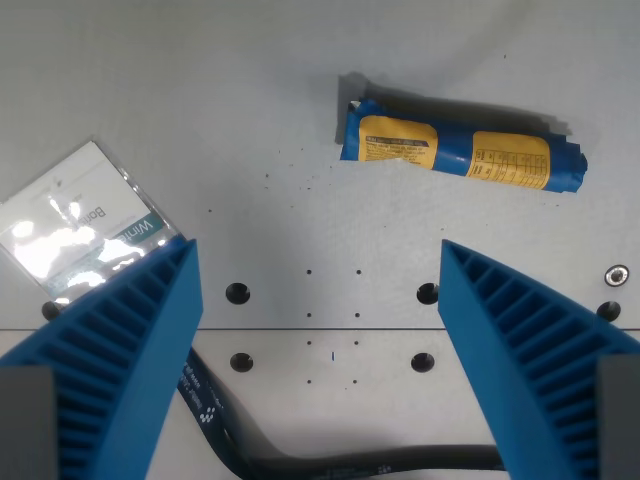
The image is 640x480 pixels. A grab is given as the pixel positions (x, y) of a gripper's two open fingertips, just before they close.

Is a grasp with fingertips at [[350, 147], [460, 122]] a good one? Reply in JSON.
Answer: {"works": false, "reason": "too_narrow"}

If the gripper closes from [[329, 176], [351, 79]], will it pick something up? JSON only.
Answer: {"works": false, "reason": "off_balance"}

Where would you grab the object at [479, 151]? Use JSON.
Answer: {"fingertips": [[452, 183], [472, 105]]}

